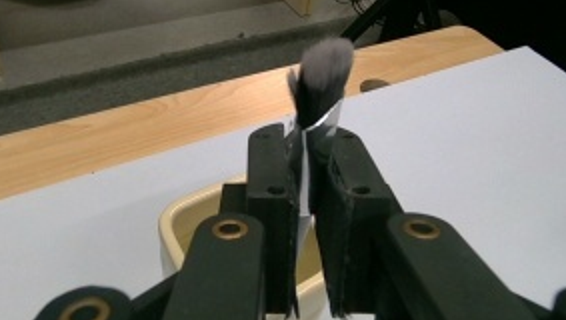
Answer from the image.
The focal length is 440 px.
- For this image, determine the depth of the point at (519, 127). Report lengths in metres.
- 0.500 m
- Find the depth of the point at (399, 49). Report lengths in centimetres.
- 60.8 cm
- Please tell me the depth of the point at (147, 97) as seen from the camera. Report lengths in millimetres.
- 1325 mm
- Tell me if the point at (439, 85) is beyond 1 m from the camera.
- no
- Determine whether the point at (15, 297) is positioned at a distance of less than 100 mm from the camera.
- no
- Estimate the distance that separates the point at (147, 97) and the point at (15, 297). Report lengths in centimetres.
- 109.9 cm
